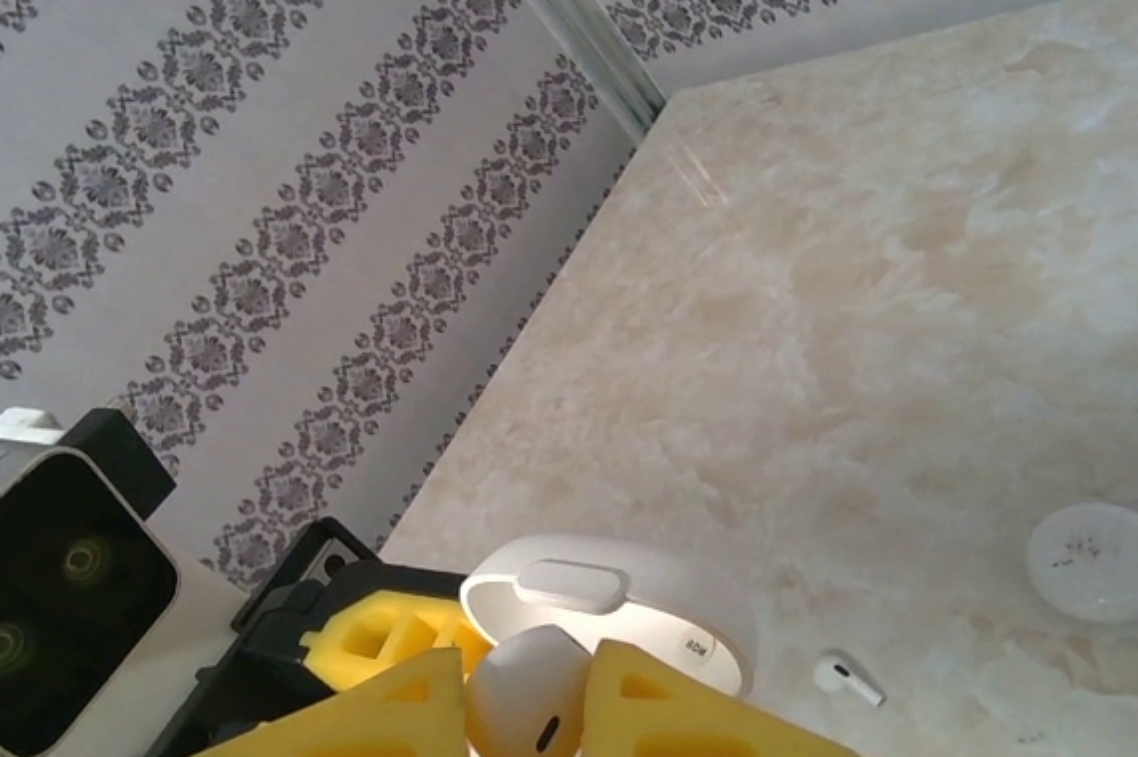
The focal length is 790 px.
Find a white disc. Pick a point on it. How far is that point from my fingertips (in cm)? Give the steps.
Where the fingertips would meet: at (527, 692), depth ≈ 9.3 cm
White disc: at (1095, 560), depth ≈ 30.7 cm
Ahead = object depth - fingertip depth = 30.7 - 9.3 = 21.4 cm
Right of the fingertips ≈ 22.6 cm
Down from the fingertips ≈ 3.0 cm
Straight-line distance = √(ahead² + right² + down²) = √(21.4² + 22.6² + 3.0²) = 31.3 cm
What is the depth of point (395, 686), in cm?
8.1
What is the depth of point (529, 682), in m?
0.084
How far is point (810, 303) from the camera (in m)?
0.517
